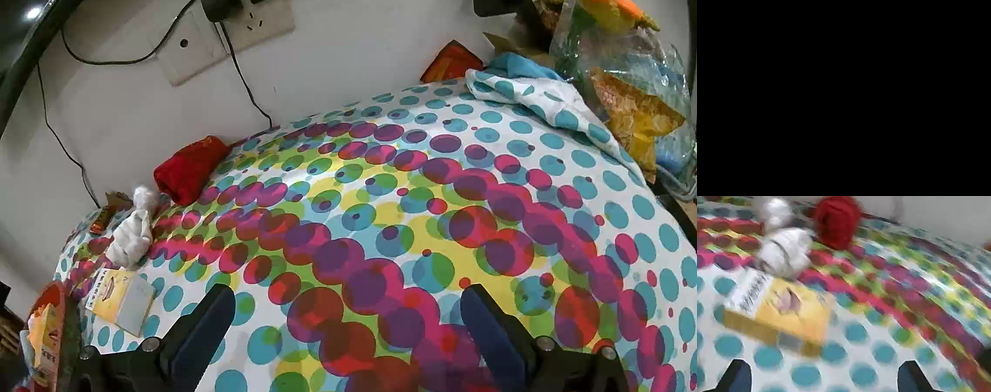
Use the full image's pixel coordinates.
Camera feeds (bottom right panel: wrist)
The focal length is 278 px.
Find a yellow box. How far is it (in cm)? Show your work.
Position in the image: (779, 316)
Edge pixels: (729, 296), (827, 327)
Span in the image = sqrt((827 - 729)**2 + (327 - 296)**2) = 103 px
True span ~ 8.5 cm
Depth = focal length * true span / span in the image = 278 * 8.5 / 103 = 22.9 cm
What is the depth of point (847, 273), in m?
0.319
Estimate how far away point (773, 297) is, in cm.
23.1
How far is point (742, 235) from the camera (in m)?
0.325
